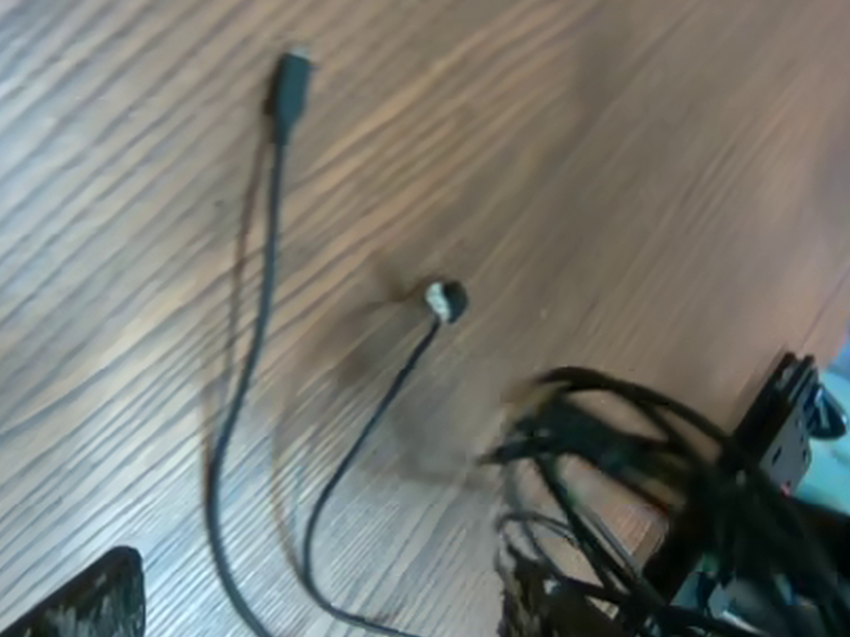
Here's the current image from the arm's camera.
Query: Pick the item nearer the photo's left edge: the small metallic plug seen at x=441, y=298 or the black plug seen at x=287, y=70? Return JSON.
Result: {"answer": "the black plug"}
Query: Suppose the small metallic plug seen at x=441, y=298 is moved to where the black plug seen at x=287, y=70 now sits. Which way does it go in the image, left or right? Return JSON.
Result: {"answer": "left"}
